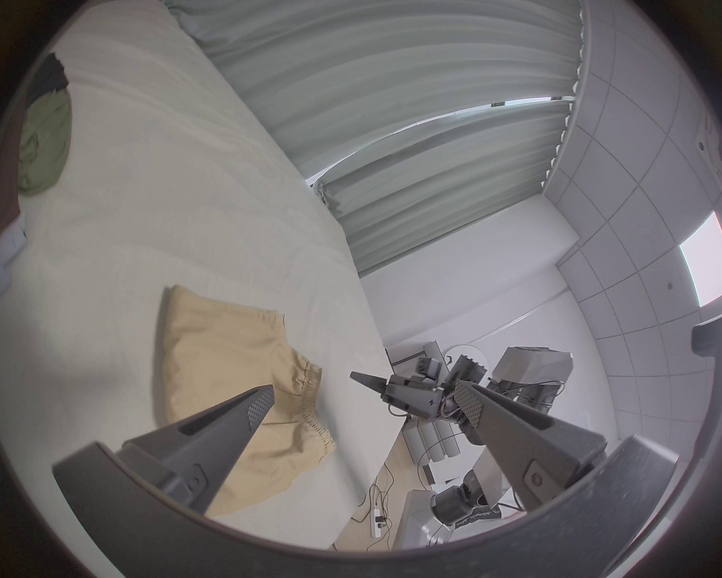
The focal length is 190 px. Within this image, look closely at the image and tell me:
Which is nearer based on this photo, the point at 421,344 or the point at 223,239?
the point at 223,239

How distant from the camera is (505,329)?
2.206 metres

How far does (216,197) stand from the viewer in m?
0.310

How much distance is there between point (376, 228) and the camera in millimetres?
1784

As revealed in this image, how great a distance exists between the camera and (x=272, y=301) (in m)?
0.373

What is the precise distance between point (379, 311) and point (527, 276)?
2011 mm

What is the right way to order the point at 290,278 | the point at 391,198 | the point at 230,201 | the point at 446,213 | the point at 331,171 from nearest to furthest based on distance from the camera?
the point at 230,201 → the point at 290,278 → the point at 331,171 → the point at 391,198 → the point at 446,213

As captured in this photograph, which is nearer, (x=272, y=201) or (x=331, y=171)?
(x=272, y=201)

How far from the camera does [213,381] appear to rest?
0.564ft

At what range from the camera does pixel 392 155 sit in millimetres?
1152

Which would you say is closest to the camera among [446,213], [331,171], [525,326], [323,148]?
[323,148]

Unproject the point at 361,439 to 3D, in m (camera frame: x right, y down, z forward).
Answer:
(0.001, 0.391, 0.432)

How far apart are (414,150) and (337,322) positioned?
1239 mm

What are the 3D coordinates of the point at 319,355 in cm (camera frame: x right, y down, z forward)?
(-9.9, 15.9, 44.8)

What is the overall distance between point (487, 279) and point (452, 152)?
1384 millimetres

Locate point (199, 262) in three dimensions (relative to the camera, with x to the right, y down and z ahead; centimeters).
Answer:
(-23.9, -3.9, 23.6)

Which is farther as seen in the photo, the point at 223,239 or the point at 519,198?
the point at 519,198

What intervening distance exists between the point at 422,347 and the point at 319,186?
215.3 centimetres

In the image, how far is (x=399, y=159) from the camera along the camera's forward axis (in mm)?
1163

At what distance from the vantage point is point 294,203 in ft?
2.454

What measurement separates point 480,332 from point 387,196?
6.770 ft

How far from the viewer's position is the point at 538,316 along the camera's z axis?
82.35 inches

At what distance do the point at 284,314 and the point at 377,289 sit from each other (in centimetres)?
188.7
